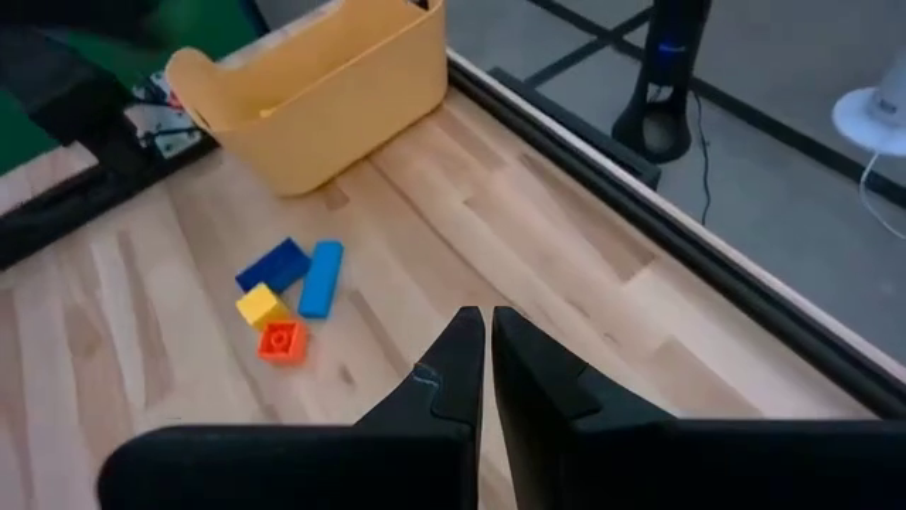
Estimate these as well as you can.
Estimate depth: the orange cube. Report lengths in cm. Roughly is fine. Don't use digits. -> thirty-nine centimetres
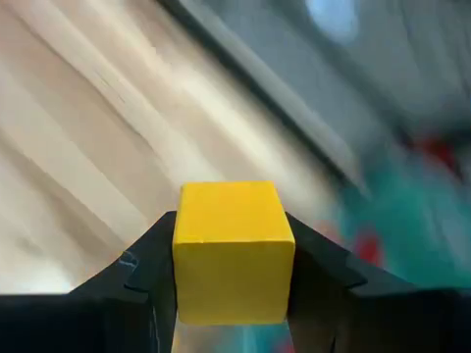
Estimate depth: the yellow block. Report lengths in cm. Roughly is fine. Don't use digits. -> eight centimetres
